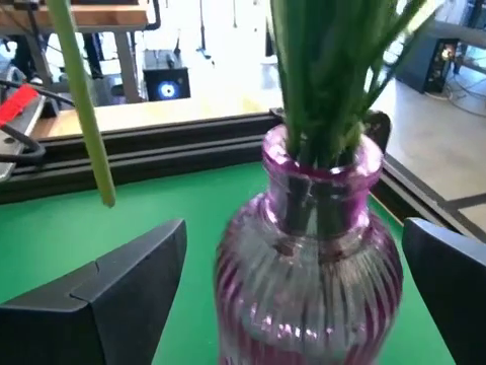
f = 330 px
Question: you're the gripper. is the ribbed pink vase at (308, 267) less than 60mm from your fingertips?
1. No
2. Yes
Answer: 2

